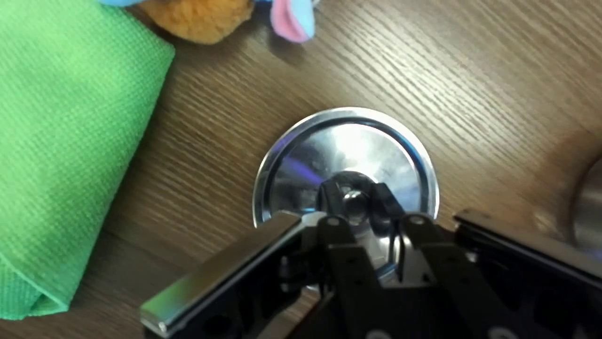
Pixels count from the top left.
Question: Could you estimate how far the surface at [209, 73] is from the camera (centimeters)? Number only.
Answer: 17.1

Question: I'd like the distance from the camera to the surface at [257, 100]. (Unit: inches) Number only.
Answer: 6.9

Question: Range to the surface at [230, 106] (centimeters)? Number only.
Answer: 17.4

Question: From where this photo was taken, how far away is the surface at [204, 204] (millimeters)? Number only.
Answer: 180

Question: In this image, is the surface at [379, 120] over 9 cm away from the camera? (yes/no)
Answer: yes

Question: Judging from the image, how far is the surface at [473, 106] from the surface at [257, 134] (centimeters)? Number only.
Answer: 11.6

